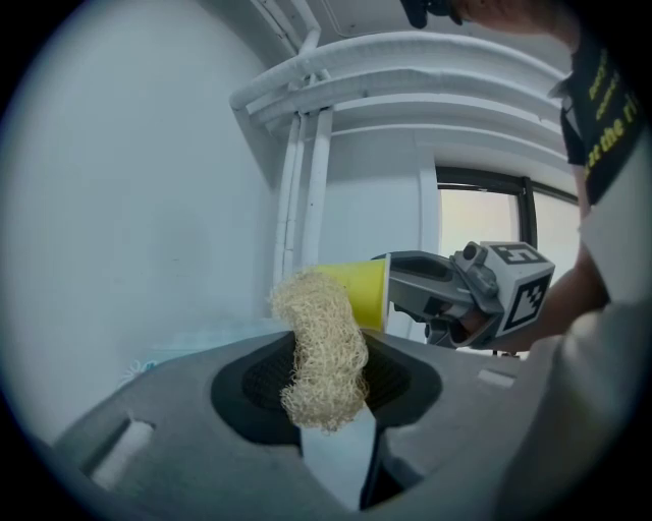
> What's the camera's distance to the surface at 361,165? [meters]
Close to 0.914m.
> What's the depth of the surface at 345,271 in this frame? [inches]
Roughly 5.2in.
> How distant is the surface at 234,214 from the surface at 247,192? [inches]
The distance is about 7.4in.
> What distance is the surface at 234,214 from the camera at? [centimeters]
Around 87.8cm.
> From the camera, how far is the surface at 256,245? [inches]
Approximately 42.3in.
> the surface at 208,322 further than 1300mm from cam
no
